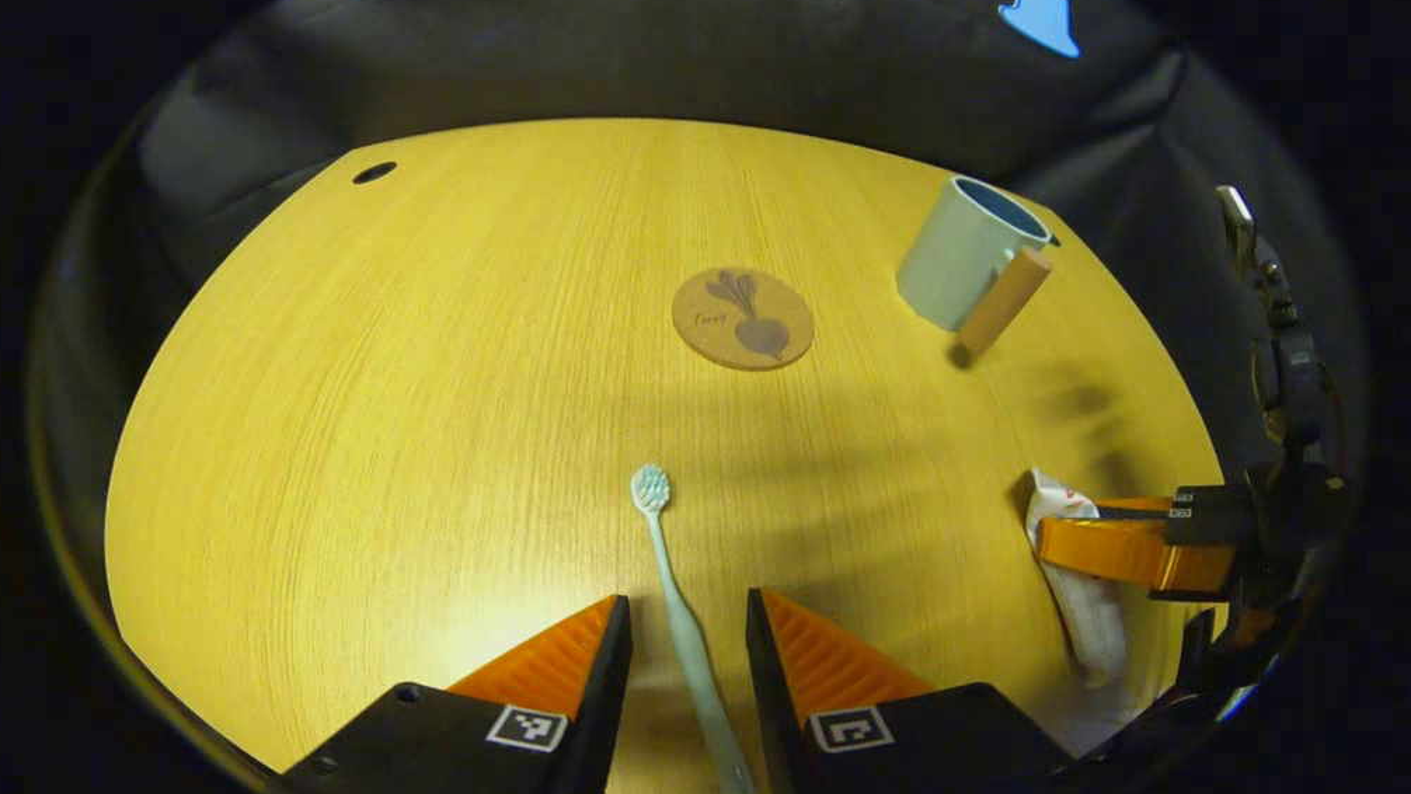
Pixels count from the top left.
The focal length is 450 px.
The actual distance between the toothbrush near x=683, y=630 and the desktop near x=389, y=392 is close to 7.8 inches.
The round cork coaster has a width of 3.3 inches.
